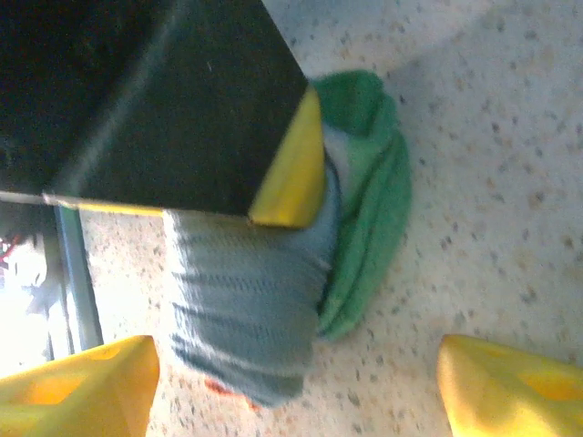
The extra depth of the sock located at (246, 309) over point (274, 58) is 2.1 cm.
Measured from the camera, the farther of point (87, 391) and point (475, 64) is point (475, 64).
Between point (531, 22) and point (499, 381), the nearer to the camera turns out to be point (499, 381).
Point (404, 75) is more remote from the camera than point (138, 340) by 3.4 cm.
